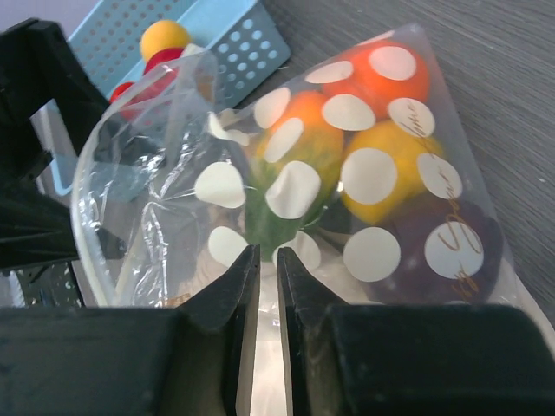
Question: To back the gripper away from the yellow fruit at (166, 34) along the image's horizontal axis, should it move left or right?
Answer: right

Question: To avoid the light blue basket at (238, 29), does the gripper go right or left?
Answer: right

